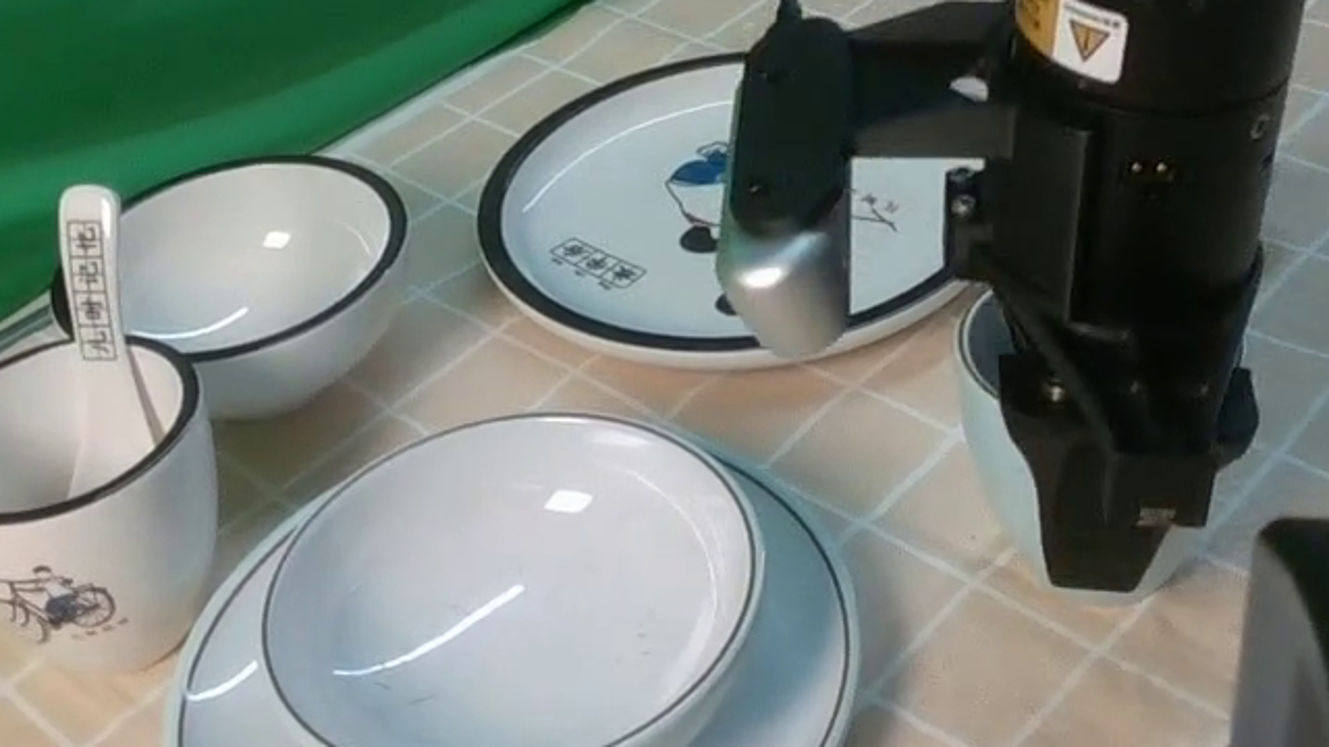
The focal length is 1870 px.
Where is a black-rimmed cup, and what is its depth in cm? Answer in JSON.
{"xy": [82, 561], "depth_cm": 48.1}
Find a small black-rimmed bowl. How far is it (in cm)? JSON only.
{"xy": [266, 239], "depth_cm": 63.8}
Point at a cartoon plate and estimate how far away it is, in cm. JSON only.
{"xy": [599, 225], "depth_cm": 67.7}
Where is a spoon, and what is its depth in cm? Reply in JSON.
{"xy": [119, 443], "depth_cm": 53.2}
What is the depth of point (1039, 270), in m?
0.415
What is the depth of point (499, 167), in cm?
68.7
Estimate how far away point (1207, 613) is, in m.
0.501
